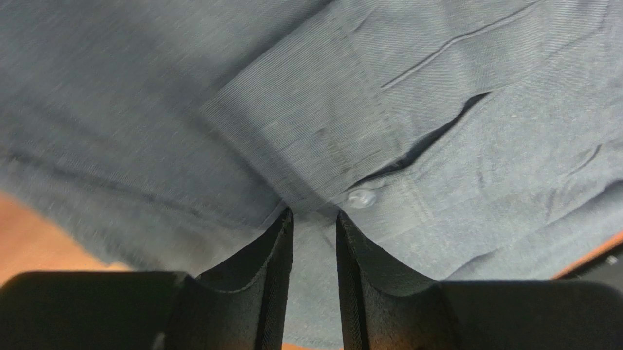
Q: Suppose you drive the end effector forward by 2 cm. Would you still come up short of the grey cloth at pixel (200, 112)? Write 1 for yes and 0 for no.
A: 0
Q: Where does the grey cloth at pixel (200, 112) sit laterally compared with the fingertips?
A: left by 4.0 cm
